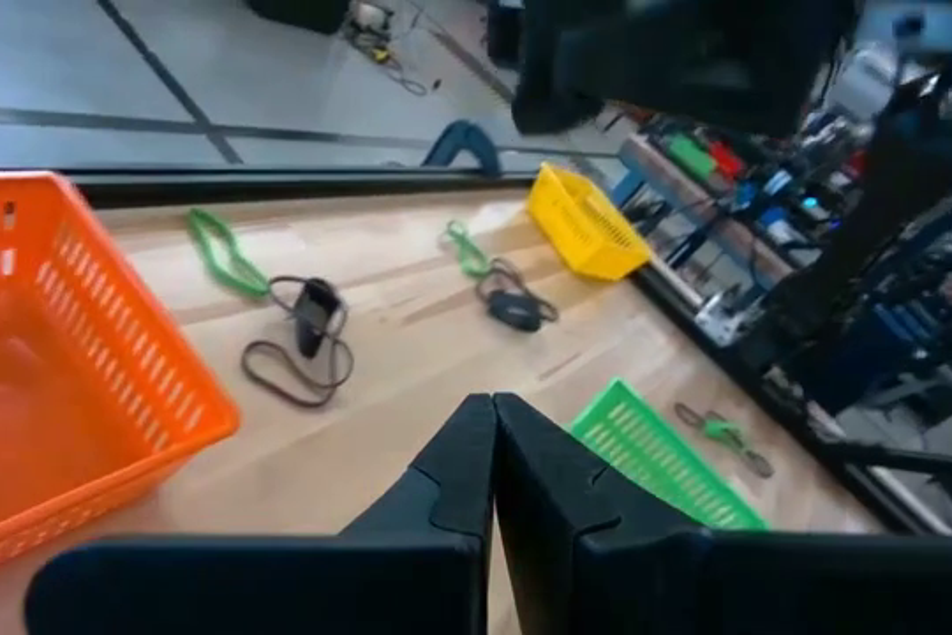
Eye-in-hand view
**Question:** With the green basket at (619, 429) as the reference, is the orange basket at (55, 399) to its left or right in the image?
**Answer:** Left

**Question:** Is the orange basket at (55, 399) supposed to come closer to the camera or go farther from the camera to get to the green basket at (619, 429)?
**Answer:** Farther

